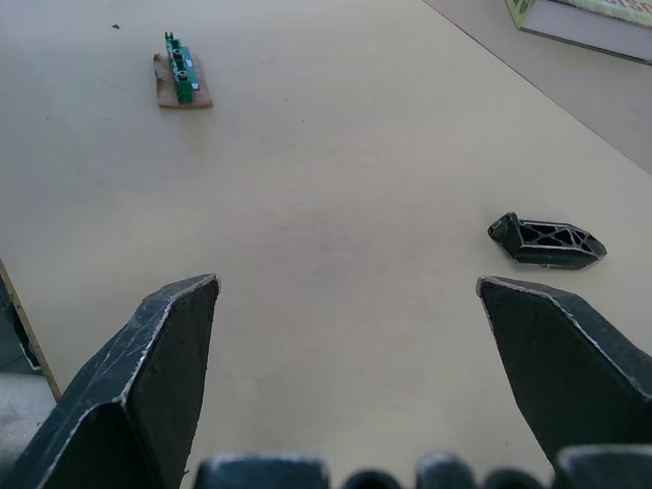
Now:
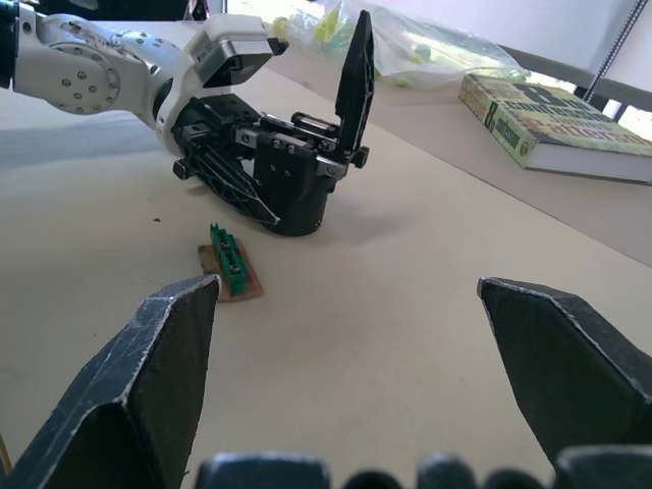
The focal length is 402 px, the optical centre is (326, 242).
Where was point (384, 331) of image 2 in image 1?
[317, 150]
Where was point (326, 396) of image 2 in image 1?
[249, 190]
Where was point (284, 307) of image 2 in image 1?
[228, 117]
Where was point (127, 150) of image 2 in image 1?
out of view
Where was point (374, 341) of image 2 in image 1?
[305, 156]
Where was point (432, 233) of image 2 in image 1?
[395, 77]
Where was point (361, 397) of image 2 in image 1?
[279, 195]
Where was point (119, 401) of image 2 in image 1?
on the gripper
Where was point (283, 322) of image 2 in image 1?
[224, 129]
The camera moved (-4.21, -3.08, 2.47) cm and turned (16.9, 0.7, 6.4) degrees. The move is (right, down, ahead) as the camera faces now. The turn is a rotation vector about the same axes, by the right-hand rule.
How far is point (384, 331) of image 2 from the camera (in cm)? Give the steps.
Match in image 1: (317, 150)
Lens distortion: small
Without the rotation = (317, 150) rotated by (-16.9, -0.7, -6.4) degrees = (309, 272)
Disparity in x = 309 - 384 = -75 px
Pixels from centre = 309 - 326 = -17 px
Depth = (focal length · move right - pixels from centre · move ahead) / disparity = (402 · (-4.21) - (-17) · 2.47) / (-75) = (-1692.42 - (-41.99)) / (-75) = -1650.43 / (-75) = 22.0 cm
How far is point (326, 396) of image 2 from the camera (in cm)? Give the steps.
Match in image 1: (249, 190)
Lens distortion: small
Without the rotation = (249, 190) rotated by (-16.9, -0.7, -6.4) degrees = (245, 319)
Disparity in x = 245 - 326 = -81 px
Pixels from centre = 245 - 326 = -81 px
Depth = (focal length · move right - pixels from centre · move ahead) / disparity = (402 · (-4.21) - (-81) · 2.47) / (-81) = (-1692.42 - (-200.07)) / (-81) = -1492.35 / (-81) = 18.4 cm
